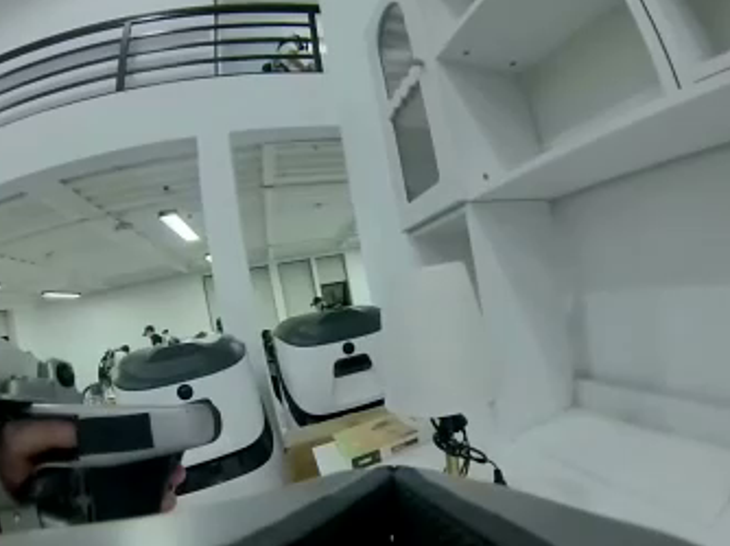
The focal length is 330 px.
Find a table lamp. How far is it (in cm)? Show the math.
Location: (438, 372)
Edge pixels: (385, 377), (489, 365)
Span in pixels = √((489 - 385)² + (377 - 365)²) = 105 px
Actual span ≈ 12.8 cm
Distance from the camera = focal length · actual span / span in pixels = 330 · 12.8 / 105 = 40.2 cm
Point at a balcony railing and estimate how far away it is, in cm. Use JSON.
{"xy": [215, 42], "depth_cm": 209.6}
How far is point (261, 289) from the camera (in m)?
4.396
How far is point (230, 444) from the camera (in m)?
1.076
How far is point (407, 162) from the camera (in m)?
0.803
